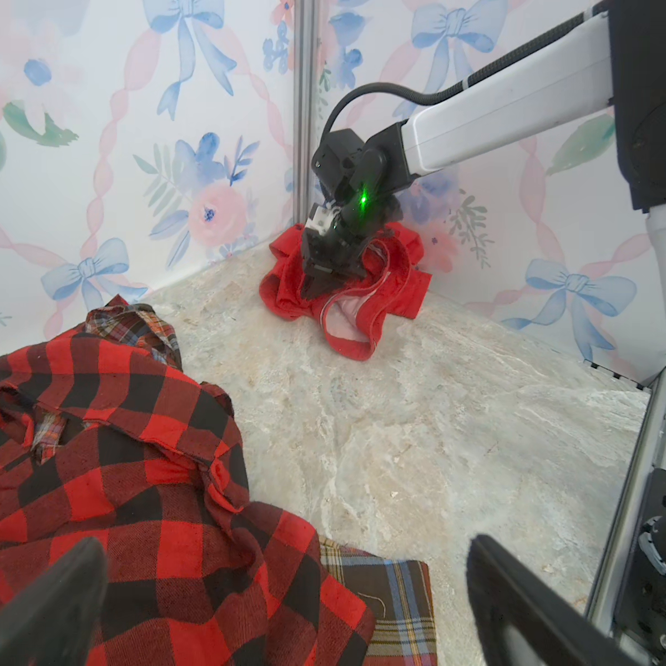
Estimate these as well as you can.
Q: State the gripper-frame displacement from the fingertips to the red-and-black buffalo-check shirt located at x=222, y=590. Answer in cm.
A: The red-and-black buffalo-check shirt is 4.7 cm to the left, 20.2 cm down and 11.6 cm forward.
